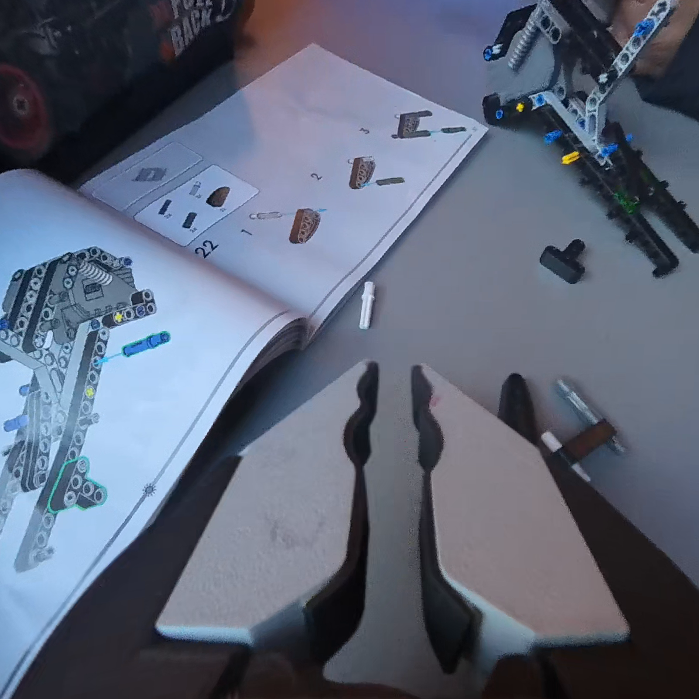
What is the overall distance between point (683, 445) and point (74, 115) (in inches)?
11.91

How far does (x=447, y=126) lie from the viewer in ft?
0.982

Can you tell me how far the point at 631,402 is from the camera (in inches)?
7.95

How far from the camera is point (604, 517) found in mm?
74

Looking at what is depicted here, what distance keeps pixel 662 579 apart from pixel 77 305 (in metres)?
0.185

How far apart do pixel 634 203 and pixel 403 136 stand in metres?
0.136

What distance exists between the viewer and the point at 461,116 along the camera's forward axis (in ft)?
1.002

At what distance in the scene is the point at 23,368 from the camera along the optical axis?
0.169 metres

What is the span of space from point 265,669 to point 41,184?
207mm

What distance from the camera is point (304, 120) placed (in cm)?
28.9

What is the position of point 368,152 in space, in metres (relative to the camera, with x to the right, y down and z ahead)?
(0.014, -0.106, 0.280)

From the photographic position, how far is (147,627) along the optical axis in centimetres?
6.3

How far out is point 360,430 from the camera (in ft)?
0.350

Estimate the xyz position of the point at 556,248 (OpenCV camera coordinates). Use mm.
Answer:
(109, -50, 243)

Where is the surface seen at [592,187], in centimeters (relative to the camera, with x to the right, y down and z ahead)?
(14.9, -9.6, 28.7)

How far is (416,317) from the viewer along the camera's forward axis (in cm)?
21.9
